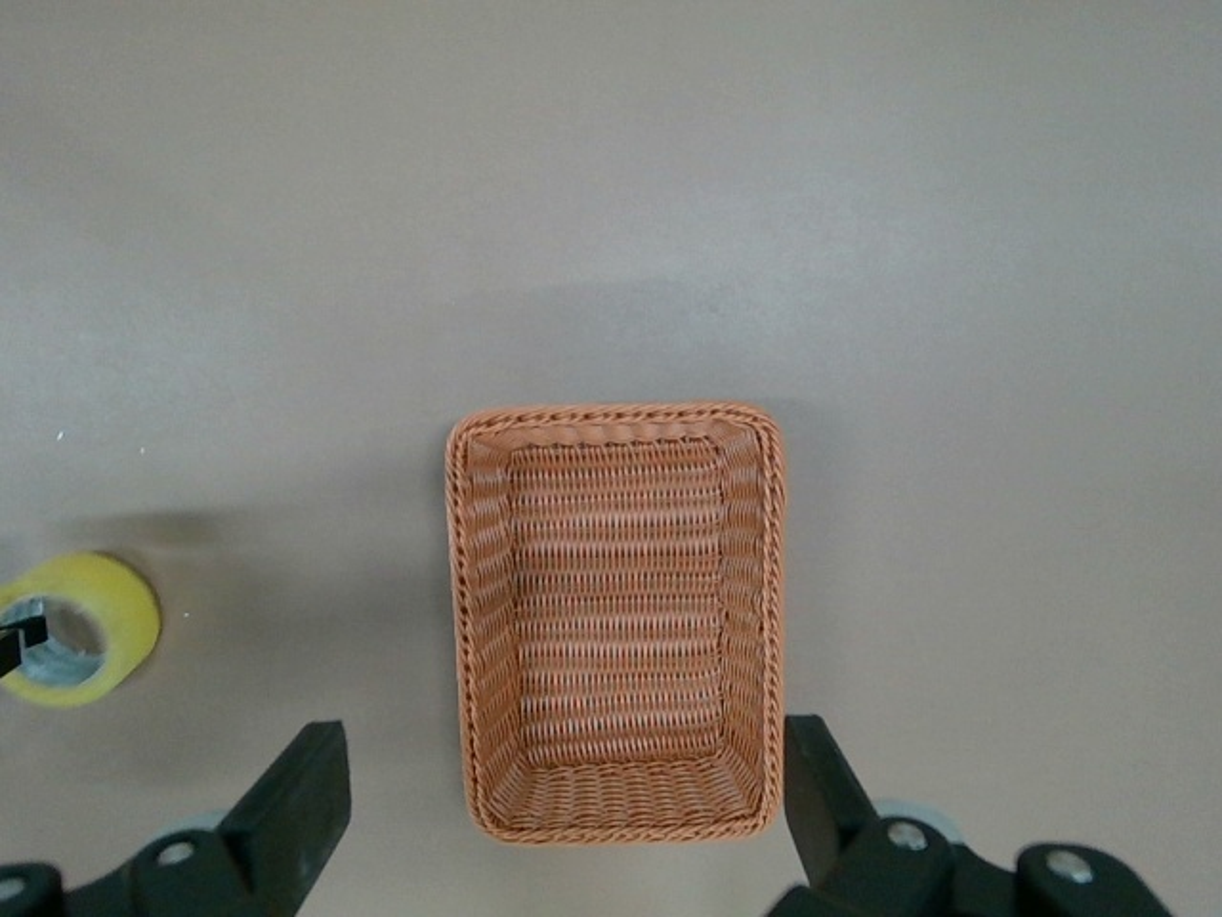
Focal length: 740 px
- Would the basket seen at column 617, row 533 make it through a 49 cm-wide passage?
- Yes
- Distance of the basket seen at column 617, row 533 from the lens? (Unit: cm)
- Approx. 60.0 cm
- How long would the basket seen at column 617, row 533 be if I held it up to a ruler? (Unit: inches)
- Approx. 13.4 in
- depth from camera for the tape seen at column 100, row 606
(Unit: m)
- Approx. 0.567 m
